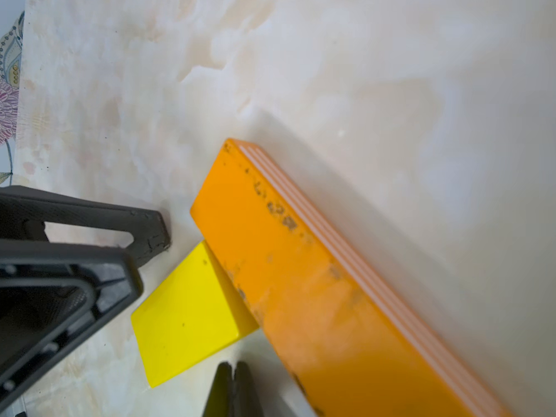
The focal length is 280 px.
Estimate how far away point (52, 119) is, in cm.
24.0
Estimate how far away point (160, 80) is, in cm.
12.5
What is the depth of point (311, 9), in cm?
7.5
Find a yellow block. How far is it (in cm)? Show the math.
Position in the image: (192, 317)
Endpoints: (160, 285), (205, 357)
Span in the image = √((205 - 160)² + (357 - 285)²) = 85 px
Real span ≈ 2.9 cm
Depth = focal length · real span / span in the image = 280 · 2.9 / 85 = 9.6 cm
